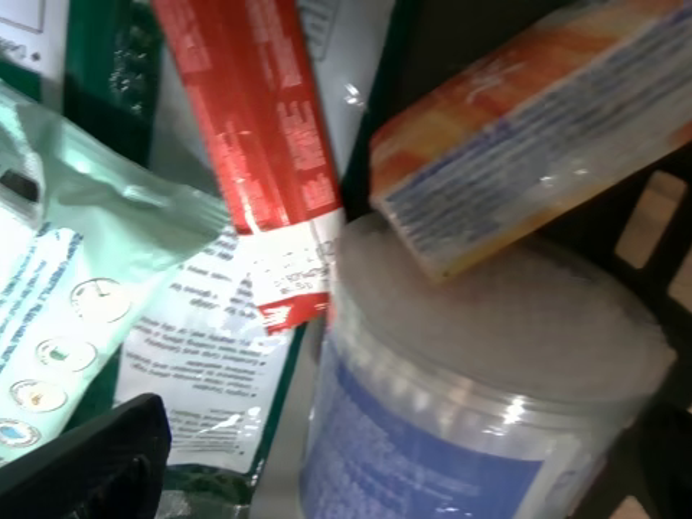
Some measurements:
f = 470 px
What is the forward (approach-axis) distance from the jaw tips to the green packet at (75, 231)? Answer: 0.030m
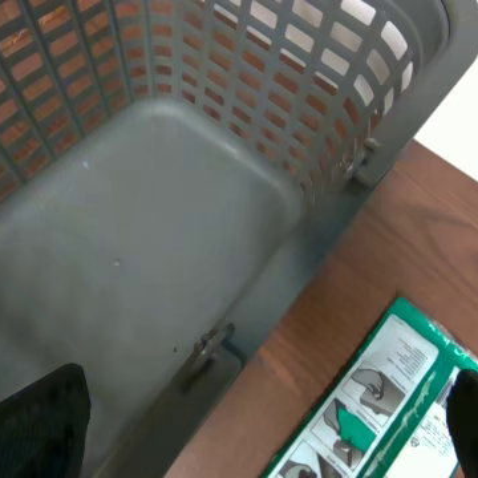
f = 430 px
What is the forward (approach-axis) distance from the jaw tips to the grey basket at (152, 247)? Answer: 0.320m
